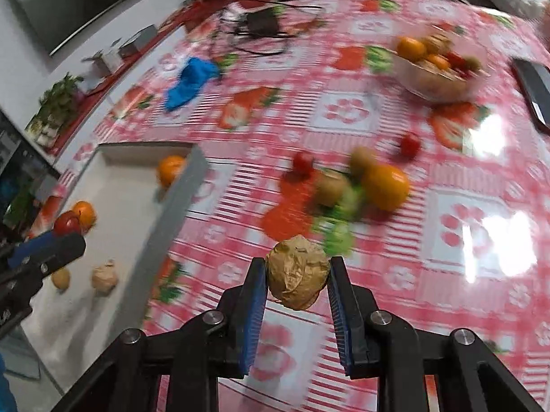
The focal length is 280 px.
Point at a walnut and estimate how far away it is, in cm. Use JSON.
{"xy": [297, 278], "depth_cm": 10.6}
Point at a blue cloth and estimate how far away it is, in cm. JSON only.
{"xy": [191, 82], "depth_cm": 38.5}
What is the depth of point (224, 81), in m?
0.38
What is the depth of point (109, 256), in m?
0.24
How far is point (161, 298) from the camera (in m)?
0.20
